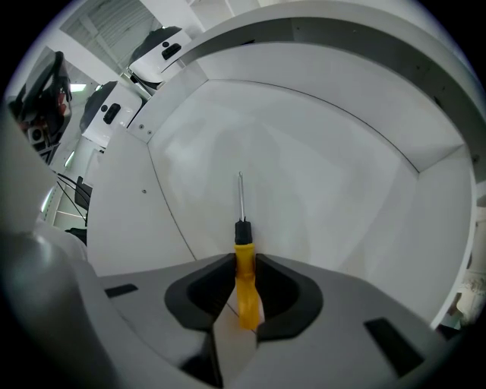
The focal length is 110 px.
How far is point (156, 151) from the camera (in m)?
0.24
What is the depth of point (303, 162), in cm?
12.1
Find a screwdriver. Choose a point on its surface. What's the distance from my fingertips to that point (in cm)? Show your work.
Where the fingertips would meet: at (238, 251), depth ≈ 10.7 cm
Screwdriver: at (243, 247), depth ≈ 10.7 cm
Forward = object depth - fingertip depth = 10.7 - 10.7 = 0.0 cm
Right of the fingertips ≈ 0.5 cm
Down from the fingertips ≈ -0.4 cm
Straight-line distance = √(forward² + right² + down²) = √(0.0² + 0.5² + (-0.4)²) = 0.6 cm
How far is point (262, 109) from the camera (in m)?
0.16
